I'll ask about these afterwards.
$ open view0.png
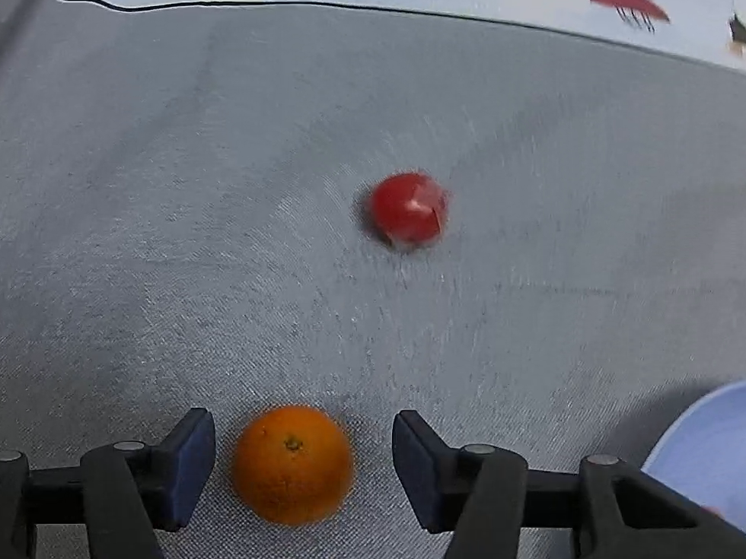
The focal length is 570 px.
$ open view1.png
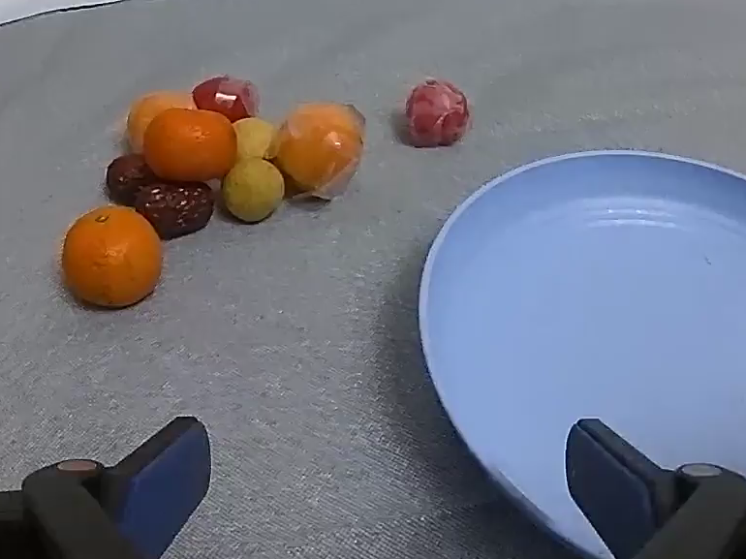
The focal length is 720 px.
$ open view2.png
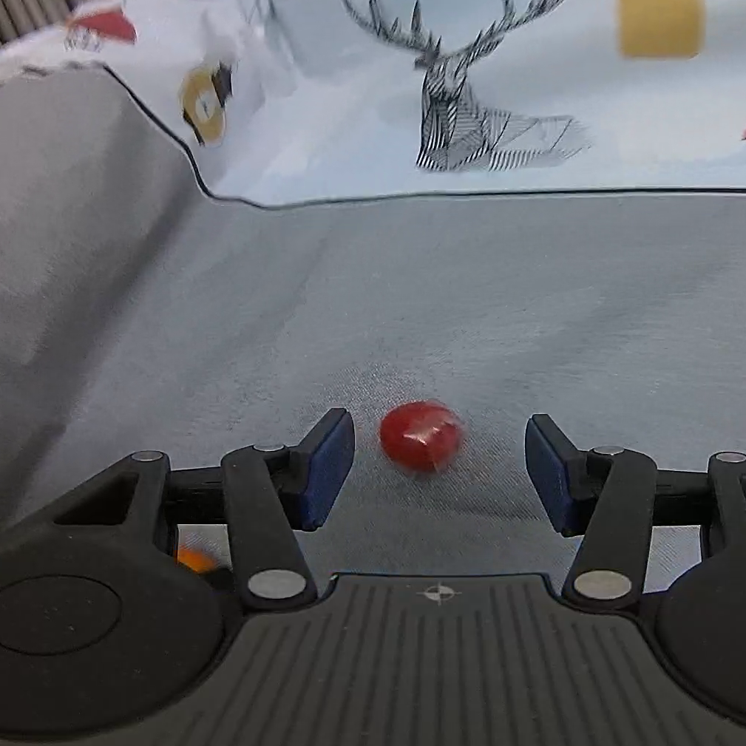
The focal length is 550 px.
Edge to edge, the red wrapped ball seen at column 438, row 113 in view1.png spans 3 cm.
